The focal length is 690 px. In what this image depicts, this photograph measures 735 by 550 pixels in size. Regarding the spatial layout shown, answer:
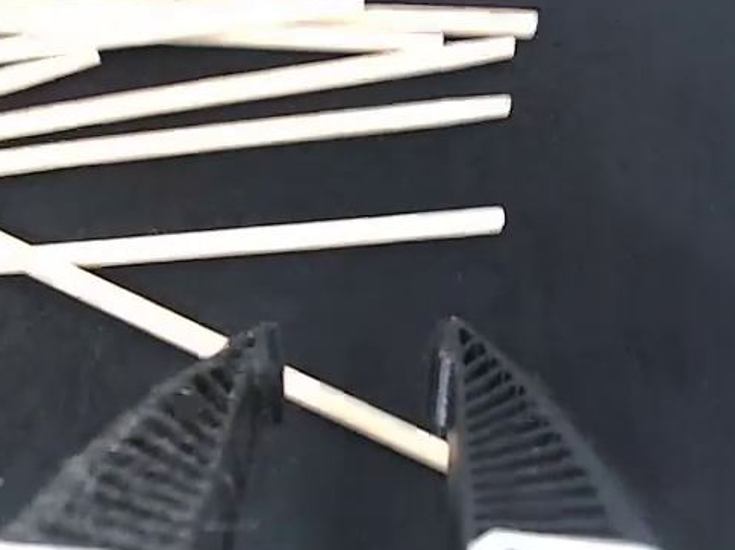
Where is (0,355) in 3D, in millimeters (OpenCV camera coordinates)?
(-82, 18, 152)

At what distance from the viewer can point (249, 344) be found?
123 millimetres

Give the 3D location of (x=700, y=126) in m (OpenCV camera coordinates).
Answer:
(0.101, -0.045, 0.212)

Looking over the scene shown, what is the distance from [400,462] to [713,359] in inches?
3.61

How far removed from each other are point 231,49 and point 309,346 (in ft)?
0.28

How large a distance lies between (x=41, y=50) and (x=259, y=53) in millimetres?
56

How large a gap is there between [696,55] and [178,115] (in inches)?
6.34

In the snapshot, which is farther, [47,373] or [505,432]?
[47,373]

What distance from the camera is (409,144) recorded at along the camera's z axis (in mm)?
189

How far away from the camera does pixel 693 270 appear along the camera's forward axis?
0.20 metres

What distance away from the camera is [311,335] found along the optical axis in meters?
0.17

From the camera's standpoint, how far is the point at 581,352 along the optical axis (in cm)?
18.5

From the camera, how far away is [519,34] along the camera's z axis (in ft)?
0.67

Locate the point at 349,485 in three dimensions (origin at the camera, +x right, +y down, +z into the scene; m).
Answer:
(-0.004, 0.049, 0.162)

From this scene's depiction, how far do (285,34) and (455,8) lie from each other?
54 millimetres

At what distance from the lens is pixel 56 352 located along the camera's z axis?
6.09 inches

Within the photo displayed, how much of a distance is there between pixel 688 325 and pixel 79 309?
159 millimetres

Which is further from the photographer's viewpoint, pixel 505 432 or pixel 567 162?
pixel 567 162

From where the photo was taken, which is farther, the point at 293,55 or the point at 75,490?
the point at 293,55

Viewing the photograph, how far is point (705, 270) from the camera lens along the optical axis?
7.85 inches

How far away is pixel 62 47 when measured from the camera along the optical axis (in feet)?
0.57
